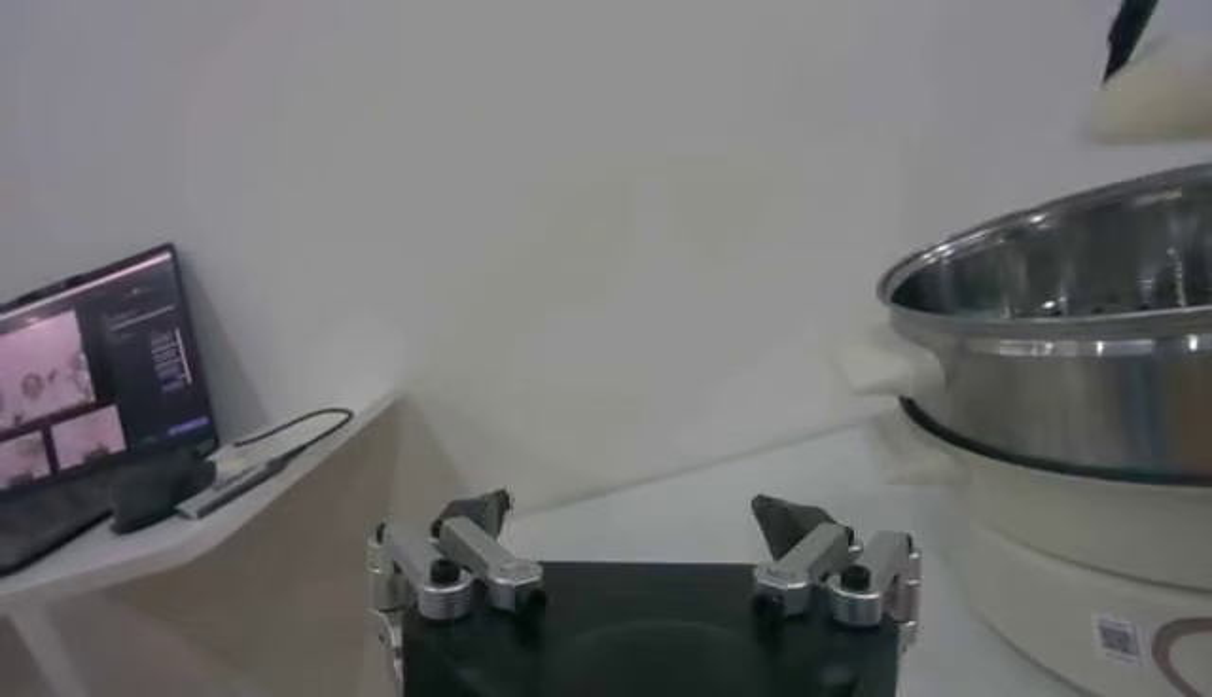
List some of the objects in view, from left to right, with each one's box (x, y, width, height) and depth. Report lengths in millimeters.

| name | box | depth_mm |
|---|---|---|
| black laptop | [0, 244, 218, 330] | 734 |
| stainless steel steamer pot | [843, 165, 369, 320] | 255 |
| white electric cooker | [873, 411, 339, 286] | 291 |

